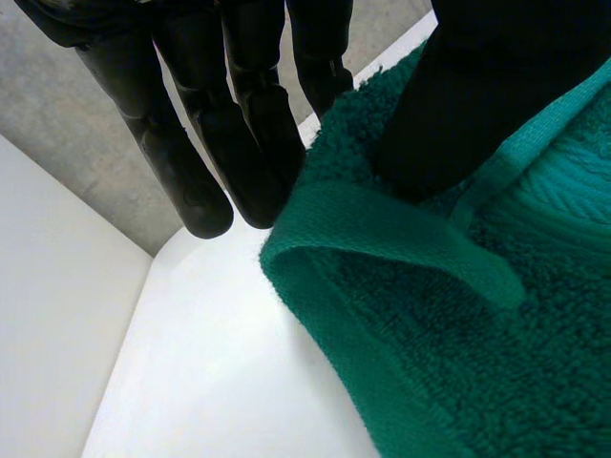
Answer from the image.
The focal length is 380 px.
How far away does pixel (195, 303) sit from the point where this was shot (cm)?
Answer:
34.4 centimetres.
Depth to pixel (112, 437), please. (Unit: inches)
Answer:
10.8 inches.
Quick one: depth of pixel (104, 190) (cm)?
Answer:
56.3 centimetres.
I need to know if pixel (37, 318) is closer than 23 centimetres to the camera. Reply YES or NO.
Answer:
NO.
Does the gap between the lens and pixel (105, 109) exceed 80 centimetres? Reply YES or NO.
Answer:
NO.
